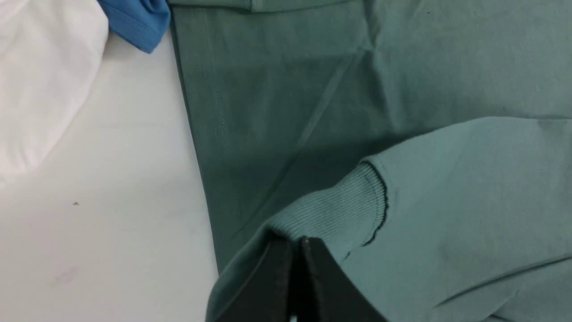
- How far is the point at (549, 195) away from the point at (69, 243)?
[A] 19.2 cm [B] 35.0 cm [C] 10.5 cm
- [B]
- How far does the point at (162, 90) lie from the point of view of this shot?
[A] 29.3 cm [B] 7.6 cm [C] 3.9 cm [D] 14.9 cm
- [A]
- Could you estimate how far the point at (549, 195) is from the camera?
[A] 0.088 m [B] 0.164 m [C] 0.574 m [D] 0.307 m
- [D]
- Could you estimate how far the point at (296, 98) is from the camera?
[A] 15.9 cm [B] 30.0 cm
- [B]
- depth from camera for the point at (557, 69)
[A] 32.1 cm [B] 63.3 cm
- [A]
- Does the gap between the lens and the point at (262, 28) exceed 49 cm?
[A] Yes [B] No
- [B]
